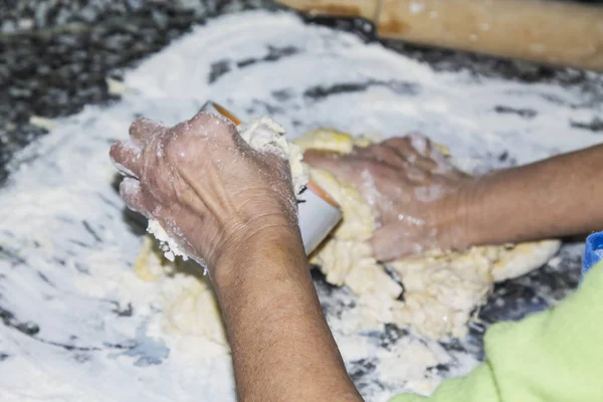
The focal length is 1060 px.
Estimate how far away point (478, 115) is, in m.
1.109
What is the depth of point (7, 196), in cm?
94.9
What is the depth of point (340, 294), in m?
0.920
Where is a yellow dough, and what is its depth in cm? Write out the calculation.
Pixel: (358, 268)
Endpoints: (138, 274), (554, 253)
Span in pixels = sqrt((554 - 138)**2 + (274 - 253)**2) = 417 px
True span ~ 36.0 cm
Distance from the camera = focal length * true span / span in pixels = 1060 * 36.0 / 417 = 91.5 cm
